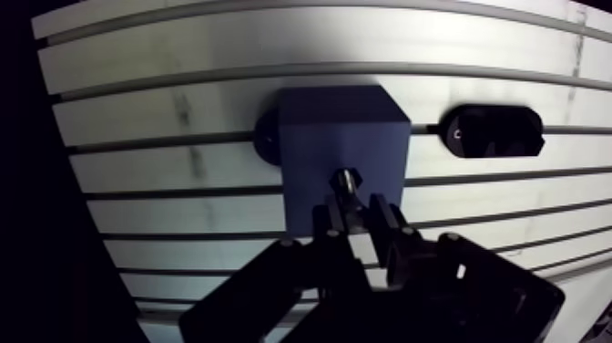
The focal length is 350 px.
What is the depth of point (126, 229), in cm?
31.4
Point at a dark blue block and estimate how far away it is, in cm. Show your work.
Location: (341, 137)
Opposite edges: (281, 162), (405, 158)
Apparent size = sqrt((405 - 281)^2 + (162 - 158)^2) = 124 px
Physical size: about 7.2 cm
Distance from the camera = focal length * physical size / apparent size = 350 * 7.2 / 124 = 20.3 cm
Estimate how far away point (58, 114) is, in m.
0.250
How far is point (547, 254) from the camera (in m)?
0.355
